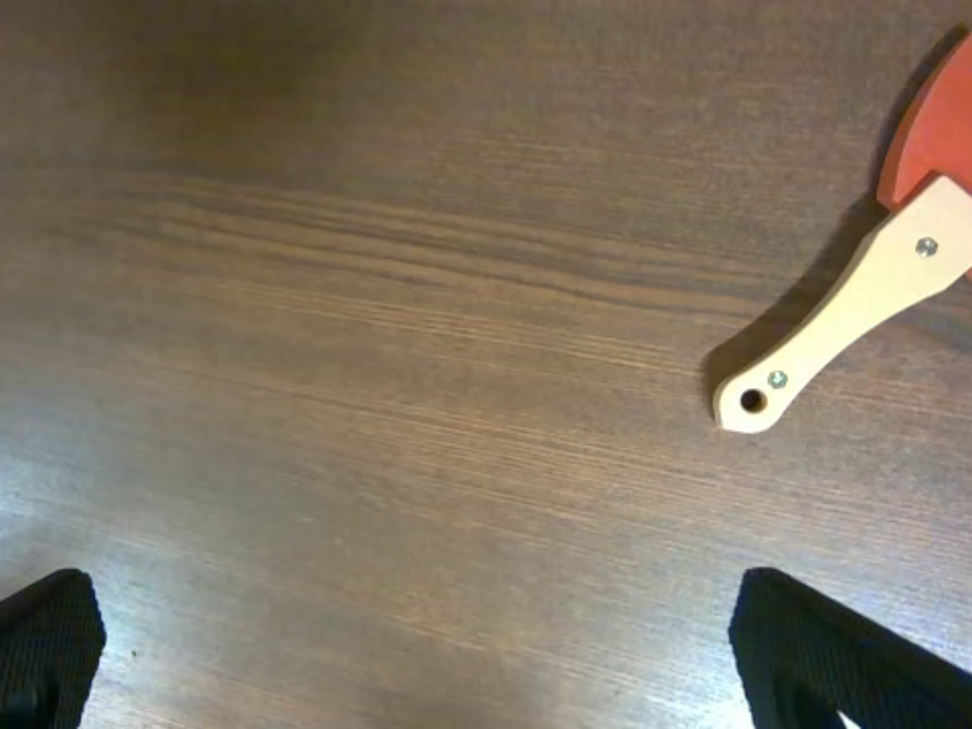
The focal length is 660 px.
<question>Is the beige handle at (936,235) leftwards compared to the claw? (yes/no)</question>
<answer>No.</answer>
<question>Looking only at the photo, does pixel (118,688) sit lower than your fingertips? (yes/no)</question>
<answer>Yes.</answer>
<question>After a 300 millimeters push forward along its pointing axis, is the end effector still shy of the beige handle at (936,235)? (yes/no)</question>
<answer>No.</answer>
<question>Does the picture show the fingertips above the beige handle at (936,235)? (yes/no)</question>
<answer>No.</answer>
